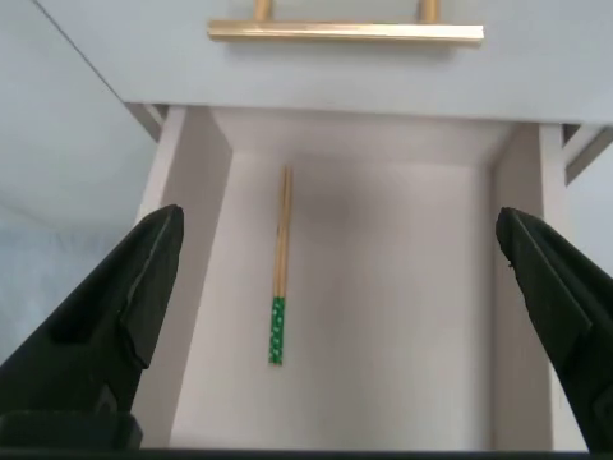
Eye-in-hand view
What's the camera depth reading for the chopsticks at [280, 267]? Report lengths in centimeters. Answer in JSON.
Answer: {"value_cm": 46.7}
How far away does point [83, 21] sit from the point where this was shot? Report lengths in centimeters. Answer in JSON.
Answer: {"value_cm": 23.9}
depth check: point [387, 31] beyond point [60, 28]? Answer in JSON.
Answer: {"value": false}
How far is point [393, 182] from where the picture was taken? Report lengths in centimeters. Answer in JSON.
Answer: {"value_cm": 45.8}
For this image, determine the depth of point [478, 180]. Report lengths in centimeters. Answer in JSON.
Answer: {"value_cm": 44.2}
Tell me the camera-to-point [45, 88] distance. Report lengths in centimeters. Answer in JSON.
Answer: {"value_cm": 31.0}
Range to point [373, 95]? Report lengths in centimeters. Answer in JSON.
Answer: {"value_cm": 26.4}
